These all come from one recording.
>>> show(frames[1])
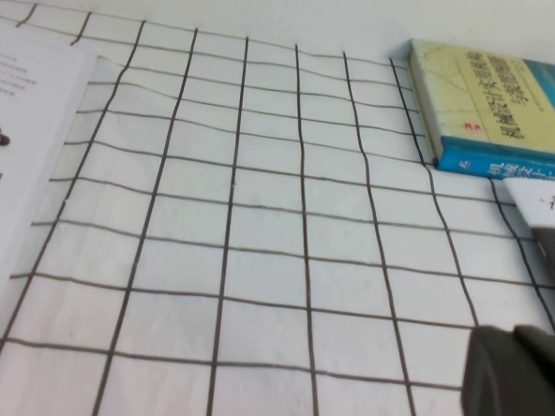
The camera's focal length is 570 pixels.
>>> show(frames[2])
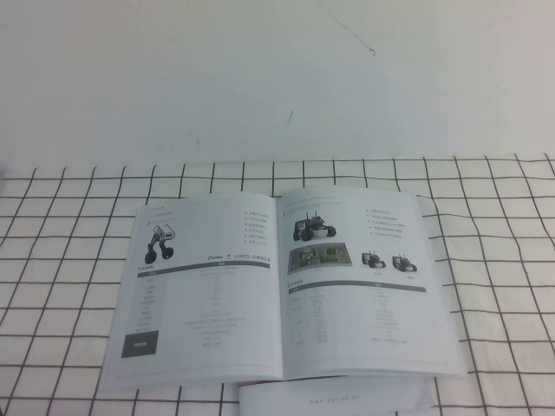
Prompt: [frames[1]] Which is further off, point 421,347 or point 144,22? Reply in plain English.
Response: Of point 421,347 and point 144,22, the one sitting further away is point 144,22.

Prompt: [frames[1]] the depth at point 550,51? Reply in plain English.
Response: Point 550,51 sits 56.0 centimetres from the camera.

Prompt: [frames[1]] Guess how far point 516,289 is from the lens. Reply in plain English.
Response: The range from the camera to point 516,289 is 34.2 centimetres.

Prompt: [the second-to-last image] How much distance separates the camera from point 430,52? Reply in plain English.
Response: The z-distance from the camera to point 430,52 is 52.8 centimetres.

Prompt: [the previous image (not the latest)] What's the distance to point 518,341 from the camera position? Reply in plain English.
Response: The distance from the camera to point 518,341 is 10.5 centimetres.

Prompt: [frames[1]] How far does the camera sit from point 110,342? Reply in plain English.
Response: The image puts point 110,342 at a depth of 26.8 centimetres.

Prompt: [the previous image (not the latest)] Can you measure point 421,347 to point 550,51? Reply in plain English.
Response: distance from point 421,347 to point 550,51 is roughly 39.6 centimetres

